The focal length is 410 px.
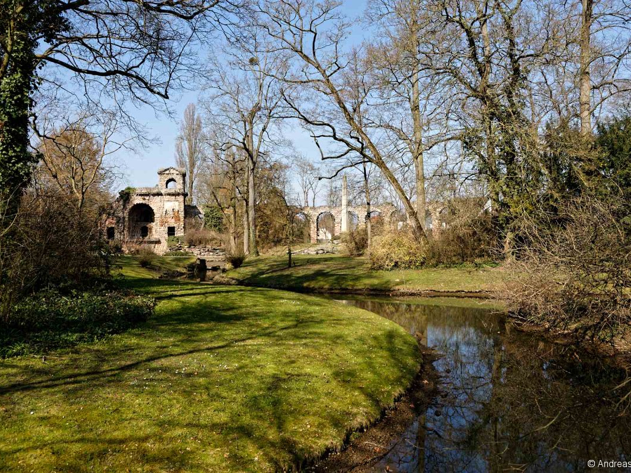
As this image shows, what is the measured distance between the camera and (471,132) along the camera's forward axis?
47.7 ft

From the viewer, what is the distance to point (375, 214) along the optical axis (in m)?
53.8

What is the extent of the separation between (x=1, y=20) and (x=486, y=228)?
63.8 ft

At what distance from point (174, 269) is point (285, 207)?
1423 centimetres

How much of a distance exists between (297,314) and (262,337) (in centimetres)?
258

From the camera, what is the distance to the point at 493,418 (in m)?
6.23

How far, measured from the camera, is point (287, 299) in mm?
13261

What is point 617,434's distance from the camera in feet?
18.7

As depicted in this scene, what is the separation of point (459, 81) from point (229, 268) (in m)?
18.8

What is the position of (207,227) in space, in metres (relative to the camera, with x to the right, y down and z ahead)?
(-11.47, -0.91, 43.11)

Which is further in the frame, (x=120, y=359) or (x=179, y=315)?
(x=179, y=315)

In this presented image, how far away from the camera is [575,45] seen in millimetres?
15561

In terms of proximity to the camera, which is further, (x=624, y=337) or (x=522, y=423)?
(x=624, y=337)

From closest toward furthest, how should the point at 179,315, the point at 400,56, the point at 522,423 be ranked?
1. the point at 522,423
2. the point at 179,315
3. the point at 400,56

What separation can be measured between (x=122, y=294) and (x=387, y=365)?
6.89m

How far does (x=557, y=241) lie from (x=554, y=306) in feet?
5.02

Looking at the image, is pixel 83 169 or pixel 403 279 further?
pixel 83 169

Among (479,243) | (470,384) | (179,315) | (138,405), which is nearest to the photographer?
(138,405)

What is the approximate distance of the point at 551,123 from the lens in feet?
51.3

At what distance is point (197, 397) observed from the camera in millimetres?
5367

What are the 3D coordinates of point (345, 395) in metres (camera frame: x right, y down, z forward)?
(0.45, 2.40, 6.19)

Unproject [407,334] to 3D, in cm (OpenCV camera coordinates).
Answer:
(230, 244, 1024)

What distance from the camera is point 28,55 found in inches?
409
